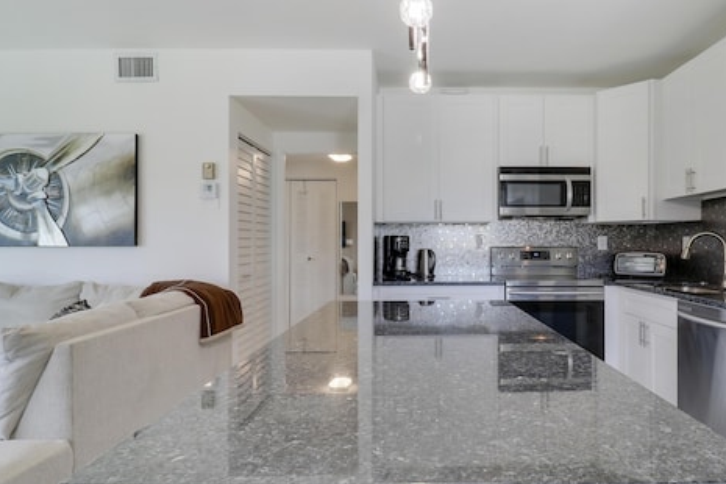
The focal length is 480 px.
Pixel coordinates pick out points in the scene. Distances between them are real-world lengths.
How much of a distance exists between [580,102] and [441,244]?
158 centimetres

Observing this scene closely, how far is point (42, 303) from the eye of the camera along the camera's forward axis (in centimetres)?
312

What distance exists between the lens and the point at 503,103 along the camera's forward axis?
3.72m

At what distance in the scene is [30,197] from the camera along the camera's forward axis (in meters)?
3.61

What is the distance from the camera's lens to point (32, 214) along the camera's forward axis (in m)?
3.61

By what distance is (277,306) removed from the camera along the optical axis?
4556 millimetres

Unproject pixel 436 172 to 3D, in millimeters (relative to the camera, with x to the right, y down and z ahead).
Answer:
(589, -544, 3741)

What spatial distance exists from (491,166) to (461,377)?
309cm

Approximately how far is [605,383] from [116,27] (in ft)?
11.6

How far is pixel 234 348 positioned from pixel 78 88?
2.15 m

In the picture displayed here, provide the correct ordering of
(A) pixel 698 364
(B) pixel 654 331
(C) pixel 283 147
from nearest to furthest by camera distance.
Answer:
(A) pixel 698 364
(B) pixel 654 331
(C) pixel 283 147

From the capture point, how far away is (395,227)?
405cm

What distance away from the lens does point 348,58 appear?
11.4ft

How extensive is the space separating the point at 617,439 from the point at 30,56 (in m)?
4.35

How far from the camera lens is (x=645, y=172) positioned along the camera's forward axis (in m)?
3.32

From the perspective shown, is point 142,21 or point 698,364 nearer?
point 698,364

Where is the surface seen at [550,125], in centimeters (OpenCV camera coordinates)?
(149, -92, 368)

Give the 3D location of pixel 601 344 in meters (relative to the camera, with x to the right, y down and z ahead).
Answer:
(1.77, 0.76, 3.36)

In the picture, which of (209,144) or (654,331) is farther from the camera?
(209,144)

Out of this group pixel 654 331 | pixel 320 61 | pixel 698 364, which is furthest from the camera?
pixel 320 61

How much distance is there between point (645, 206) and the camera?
3313mm

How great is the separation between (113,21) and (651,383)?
4072 mm
